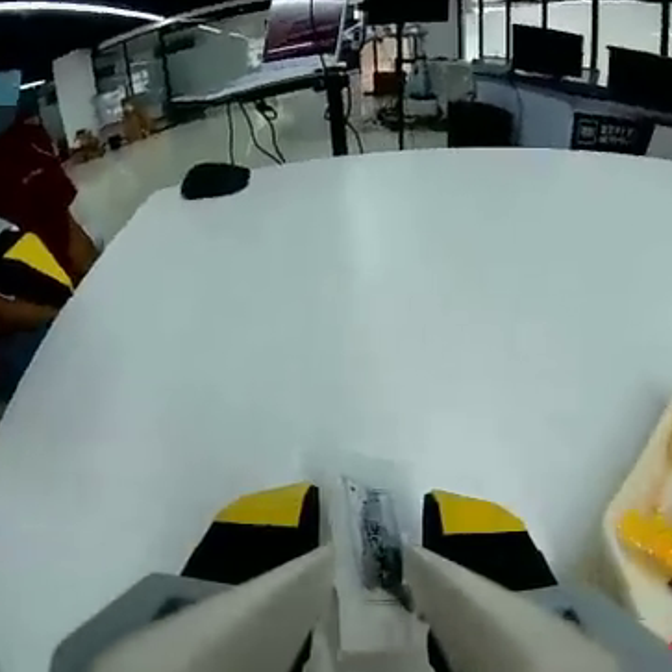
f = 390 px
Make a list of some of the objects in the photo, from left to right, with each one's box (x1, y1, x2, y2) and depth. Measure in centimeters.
1. black computer mouse: [181, 163, 250, 200], 44.8 cm
2. black office chair: [448, 100, 515, 148], 224.0 cm
3. black computer monitor: [513, 24, 583, 78], 199.5 cm

